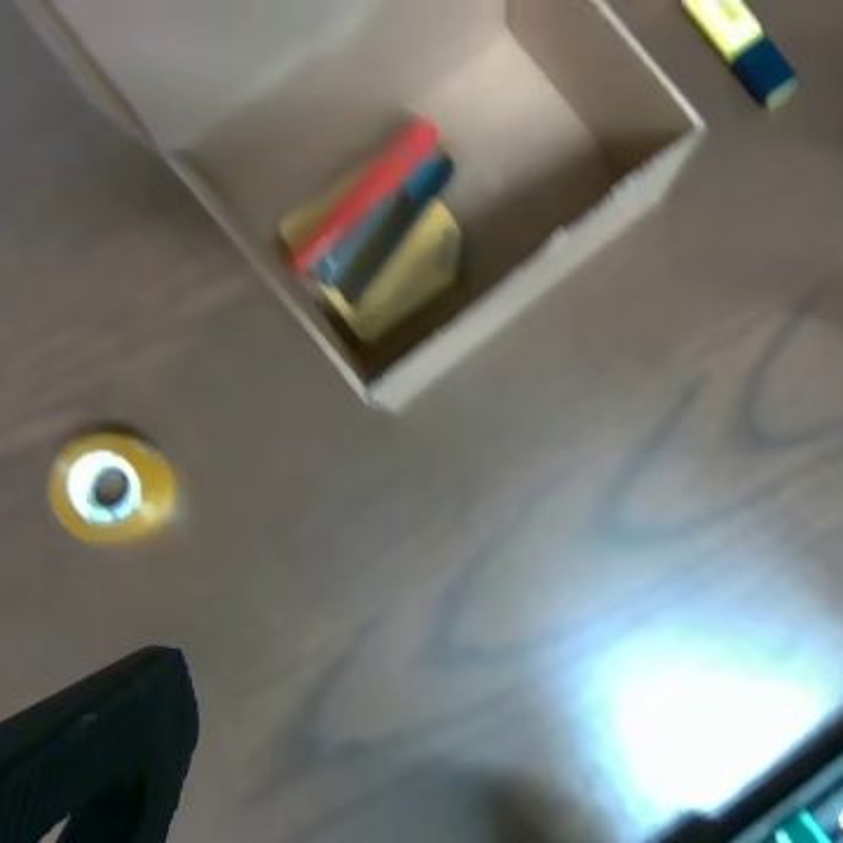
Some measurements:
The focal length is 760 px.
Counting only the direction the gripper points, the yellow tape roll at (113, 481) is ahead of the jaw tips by 27.9cm.
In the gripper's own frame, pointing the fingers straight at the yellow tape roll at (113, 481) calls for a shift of 22.7cm left and 13.5cm down.
